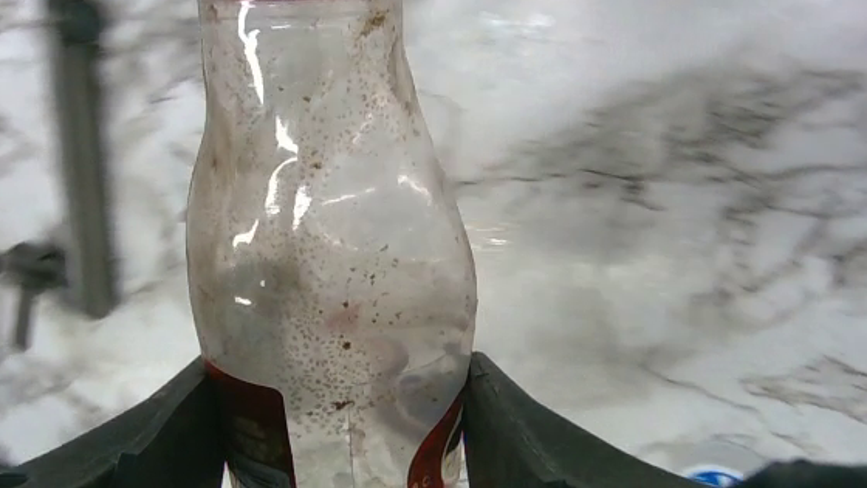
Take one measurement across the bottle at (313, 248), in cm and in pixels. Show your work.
Real span ≈ 5.2 cm
Edge pixels: (187, 253), (466, 242)
Span in the image = sqrt((466 - 187)^2 + (253 - 242)^2) = 279 px
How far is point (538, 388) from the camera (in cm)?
25.2
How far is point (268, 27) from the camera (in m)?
0.092
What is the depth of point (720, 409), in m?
0.213
